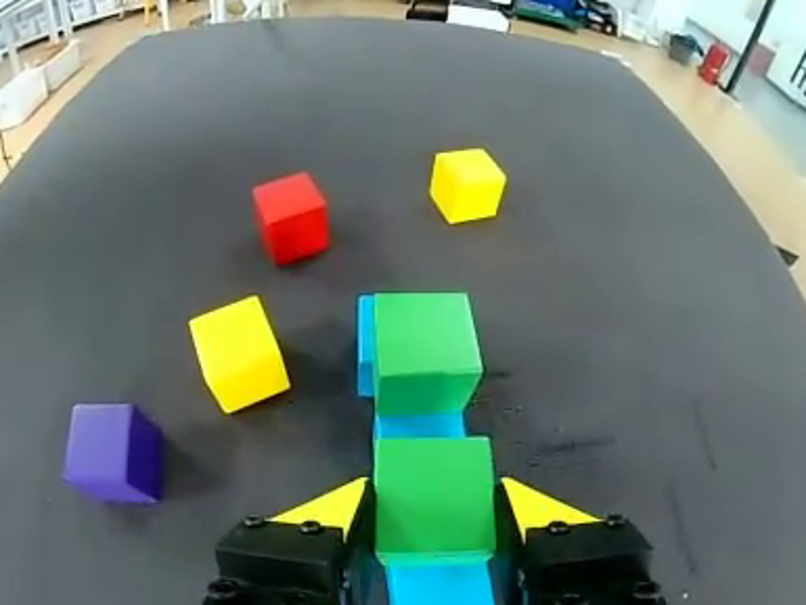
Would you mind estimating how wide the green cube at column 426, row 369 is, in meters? 0.031 m
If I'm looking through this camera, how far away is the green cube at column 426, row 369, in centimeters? 12.5 cm
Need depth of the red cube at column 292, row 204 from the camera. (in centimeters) 19.6 cm
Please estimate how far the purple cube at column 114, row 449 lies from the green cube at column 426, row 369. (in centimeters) 11.4 cm
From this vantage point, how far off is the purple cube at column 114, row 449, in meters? 0.116 m
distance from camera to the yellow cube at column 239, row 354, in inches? 5.8 in
